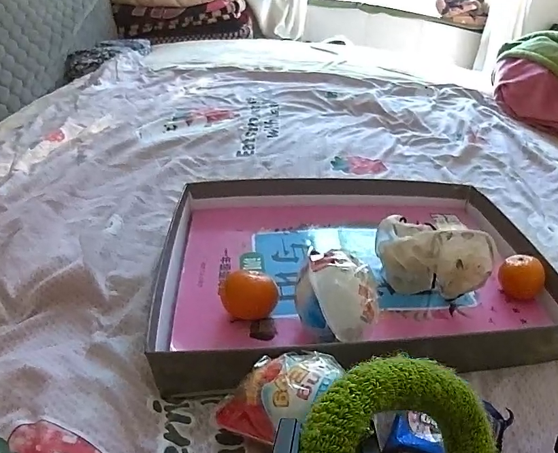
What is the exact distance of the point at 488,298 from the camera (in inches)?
11.91

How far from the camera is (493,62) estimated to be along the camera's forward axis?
259.4 cm

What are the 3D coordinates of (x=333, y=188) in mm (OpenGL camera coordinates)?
(55, 40, -426)

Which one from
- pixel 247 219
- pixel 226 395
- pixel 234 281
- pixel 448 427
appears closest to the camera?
pixel 448 427

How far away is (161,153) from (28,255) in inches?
9.31

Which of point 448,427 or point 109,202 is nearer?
point 448,427

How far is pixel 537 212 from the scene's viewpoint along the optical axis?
0.47m

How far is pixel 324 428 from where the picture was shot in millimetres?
96

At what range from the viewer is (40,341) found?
0.855 feet

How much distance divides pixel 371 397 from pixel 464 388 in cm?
3.9

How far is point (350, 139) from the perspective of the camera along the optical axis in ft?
2.00

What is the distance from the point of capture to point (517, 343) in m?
0.23

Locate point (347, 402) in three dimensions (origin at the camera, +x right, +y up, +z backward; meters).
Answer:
(0.018, -0.046, -0.101)

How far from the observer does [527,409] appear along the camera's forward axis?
20.9cm

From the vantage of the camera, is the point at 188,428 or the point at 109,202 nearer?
the point at 188,428

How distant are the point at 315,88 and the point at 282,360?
2.395 feet

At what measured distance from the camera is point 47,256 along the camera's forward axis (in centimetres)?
33.7

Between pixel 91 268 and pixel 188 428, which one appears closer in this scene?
pixel 188 428

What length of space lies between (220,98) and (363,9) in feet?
7.90

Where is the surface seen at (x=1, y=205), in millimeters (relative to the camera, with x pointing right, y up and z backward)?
(-329, 44, -421)

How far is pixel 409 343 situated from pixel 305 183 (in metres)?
0.23

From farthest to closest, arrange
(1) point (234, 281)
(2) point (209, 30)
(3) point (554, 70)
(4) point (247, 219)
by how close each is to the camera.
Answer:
(2) point (209, 30) → (3) point (554, 70) → (4) point (247, 219) → (1) point (234, 281)

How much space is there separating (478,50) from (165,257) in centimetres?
321.8
